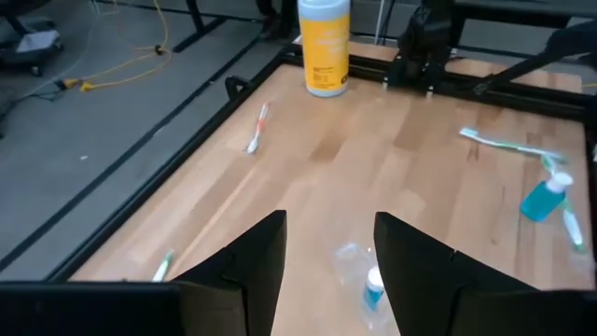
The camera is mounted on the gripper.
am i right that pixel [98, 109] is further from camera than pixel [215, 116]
Yes.
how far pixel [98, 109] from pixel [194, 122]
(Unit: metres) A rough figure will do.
About 0.9 m.
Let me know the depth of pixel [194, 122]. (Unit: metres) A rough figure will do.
About 2.1 m.
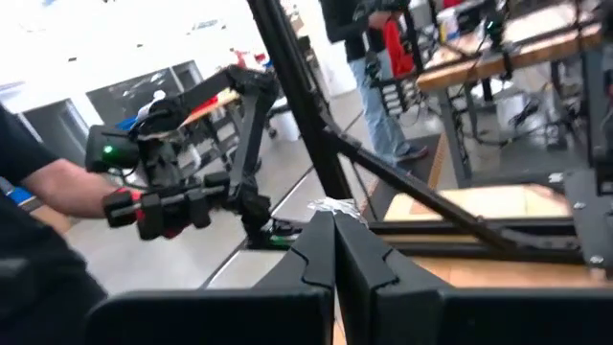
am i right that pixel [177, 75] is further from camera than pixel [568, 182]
Yes.
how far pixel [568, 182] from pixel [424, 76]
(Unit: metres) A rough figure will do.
About 1.3 m.
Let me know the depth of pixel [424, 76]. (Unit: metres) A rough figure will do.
About 1.6 m.
